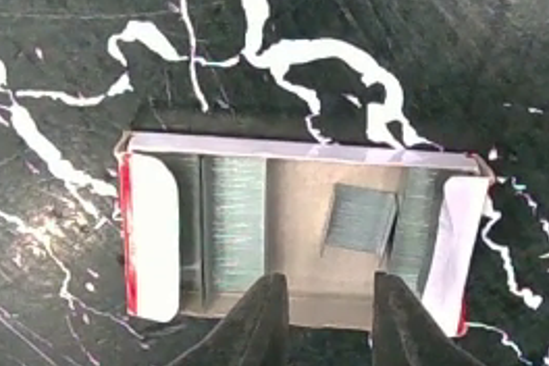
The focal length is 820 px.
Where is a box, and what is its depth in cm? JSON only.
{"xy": [223, 213], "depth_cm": 16.6}
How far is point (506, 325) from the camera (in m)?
0.182
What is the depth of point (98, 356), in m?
0.187
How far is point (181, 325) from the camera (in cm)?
18.3
